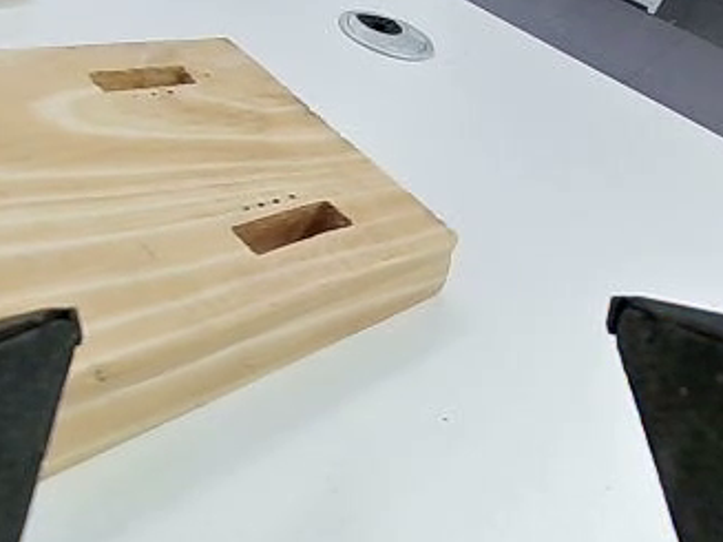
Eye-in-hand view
Which is the more faraway one, point <604, 439> or point <567, 315>?
Answer:
point <567, 315>
What's the z-distance of point <684, 505> from the camera?
Answer:
8.3 cm
What distance separates point <580, 467> from the camera?
Answer:
19.3 cm
What's the distance to point <704, 512> from the camera position?
Answer:
7.8 cm
